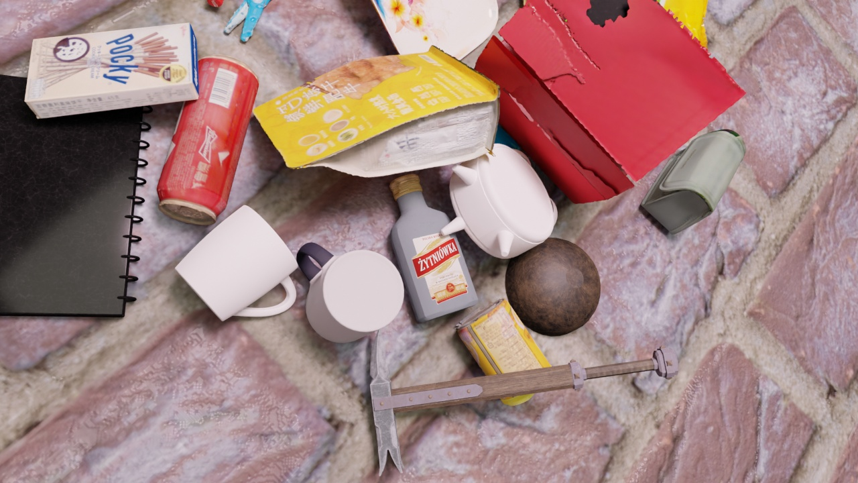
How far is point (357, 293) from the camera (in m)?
0.579
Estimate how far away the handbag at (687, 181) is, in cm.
81.9
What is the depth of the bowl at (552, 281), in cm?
73.4
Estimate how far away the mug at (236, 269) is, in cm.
60.5
